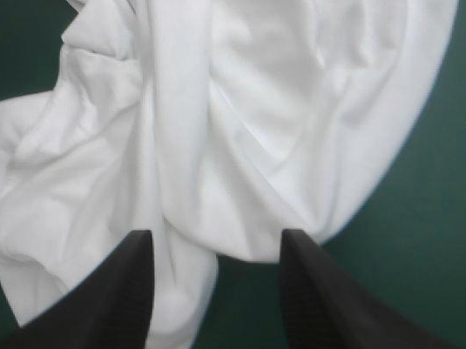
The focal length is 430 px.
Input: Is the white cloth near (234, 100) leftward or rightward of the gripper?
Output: Right, I think.
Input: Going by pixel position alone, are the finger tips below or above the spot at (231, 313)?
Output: In the photo, the finger tips are above the spot at (231, 313).
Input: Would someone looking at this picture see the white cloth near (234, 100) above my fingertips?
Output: Yes.
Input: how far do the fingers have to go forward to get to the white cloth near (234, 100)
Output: Estimated 0.156m.
